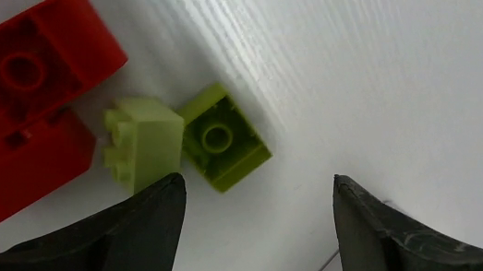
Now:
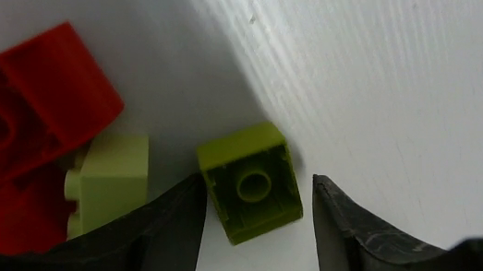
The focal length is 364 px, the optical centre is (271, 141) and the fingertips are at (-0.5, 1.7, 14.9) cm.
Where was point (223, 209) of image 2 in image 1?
[202, 159]
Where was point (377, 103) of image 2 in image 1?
[342, 55]
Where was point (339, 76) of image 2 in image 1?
[307, 31]
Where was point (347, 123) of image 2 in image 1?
[318, 73]
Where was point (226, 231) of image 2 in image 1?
[208, 180]
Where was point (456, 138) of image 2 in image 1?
[416, 86]
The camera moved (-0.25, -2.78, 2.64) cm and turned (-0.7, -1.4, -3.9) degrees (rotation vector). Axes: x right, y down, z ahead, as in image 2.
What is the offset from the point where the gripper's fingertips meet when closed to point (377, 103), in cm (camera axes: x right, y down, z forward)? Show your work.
Match in image 1: (342, 55)
Lens distortion: small
Without the rotation = (342, 55) rotated by (0.7, 1.4, 3.9) degrees = (357, 55)
Parallax in y = 55 - 103 = -48 px
Pixels from centre = 55 - 141 = -86 px
Depth = (focal length · move down - pixels from centre · move ahead) / parallax = (364 · (-2.78) - (-86) · 2.64) / (-48) = (-1011.92 - (-227.04)) / (-48) = -784.88 / (-48) = 16.4 cm
Right of the camera = (x - centre x) · depth / focal length = (377 - 271) · 16.4 / 364 = 4.8 cm
Down from the camera = (y - centre y) · depth / focal length = (103 - 141) · 16.4 / 364 = -1.7 cm
From the fingertips = (right, down, depth) - fingertips = (4.8, -1.7, 16.4) - (-0.5, 1.7, 14.9) = (5.3, -3.4, 1.5) cm
Between the fingers? no
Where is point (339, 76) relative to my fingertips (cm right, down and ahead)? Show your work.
Match in image 1: (307, 31)
Lens distortion: small
Without the rotation = (307, 31) rotated by (0.7, 1.4, 3.9) degrees = (324, 29)
Parallax in y = 29 - 76 = -47 px
Pixels from centre = 29 - 141 = -112 px
Depth = (focal length · move down - pixels from centre · move ahead) / parallax = (364 · (-2.78) - (-112) · 2.64) / (-47) = (-1011.92 - (-295.68)) / (-47) = -716.24 / (-47) = 15.2 cm
Right of the camera = (x - centre x) · depth / focal length = (339 - 271) · 15.2 / 364 = 2.8 cm
Down from the camera = (y - centre y) · depth / focal length = (76 - 141) · 15.2 / 364 = -2.7 cm
From the fingertips = (right, down, depth) - fingertips = (2.8, -2.7, 15.2) - (-0.5, 1.7, 14.9) = (3.3, -4.4, 0.3) cm
Between the fingers? no
